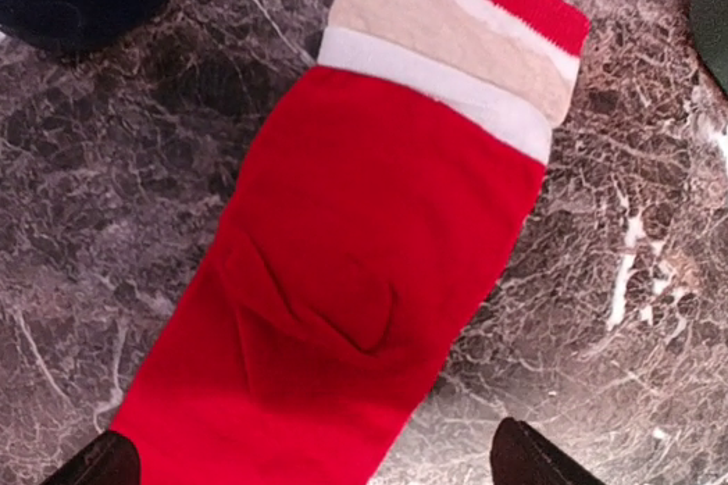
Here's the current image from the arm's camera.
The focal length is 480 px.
The approach-axis offset between the TCP and the sock at (379, 206) is 5.4 centimeters.
Centering the claw on the sock at (379, 206) means moving it 1.8 centimeters right and 3.2 centimeters up.
